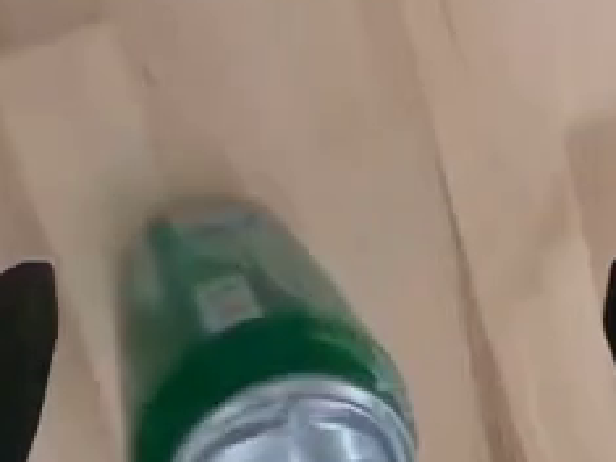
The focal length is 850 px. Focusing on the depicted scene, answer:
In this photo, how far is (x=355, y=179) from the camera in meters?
0.285

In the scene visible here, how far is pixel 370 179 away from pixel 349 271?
0.033 meters

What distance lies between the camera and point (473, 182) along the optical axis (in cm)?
29.6

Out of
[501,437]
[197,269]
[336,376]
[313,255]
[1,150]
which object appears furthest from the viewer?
[501,437]

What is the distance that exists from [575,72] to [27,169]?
0.186m

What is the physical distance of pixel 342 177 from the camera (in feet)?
0.929

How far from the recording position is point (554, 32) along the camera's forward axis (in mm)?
288

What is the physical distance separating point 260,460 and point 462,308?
0.535ft

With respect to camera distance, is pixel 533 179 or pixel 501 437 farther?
pixel 501 437

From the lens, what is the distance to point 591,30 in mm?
292

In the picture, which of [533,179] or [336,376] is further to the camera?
[533,179]

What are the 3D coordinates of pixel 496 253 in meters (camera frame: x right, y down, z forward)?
(0.066, 0.007, 0.306)

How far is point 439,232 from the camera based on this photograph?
0.979 feet

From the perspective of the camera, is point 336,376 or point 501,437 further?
point 501,437

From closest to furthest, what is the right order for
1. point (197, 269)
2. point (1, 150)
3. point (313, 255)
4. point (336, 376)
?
1. point (336, 376)
2. point (197, 269)
3. point (1, 150)
4. point (313, 255)

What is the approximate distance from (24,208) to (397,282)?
12.7 centimetres

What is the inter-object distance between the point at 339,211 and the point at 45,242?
96mm

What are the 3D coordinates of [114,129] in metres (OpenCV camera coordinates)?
(-0.060, -0.031, 0.260)

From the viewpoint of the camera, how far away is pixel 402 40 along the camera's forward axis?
275 mm

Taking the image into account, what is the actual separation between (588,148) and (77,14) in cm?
18.1

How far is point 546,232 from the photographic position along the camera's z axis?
0.309 m

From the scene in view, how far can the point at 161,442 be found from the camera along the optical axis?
0.160m

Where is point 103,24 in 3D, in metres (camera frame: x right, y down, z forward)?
(-0.062, -0.062, 0.250)
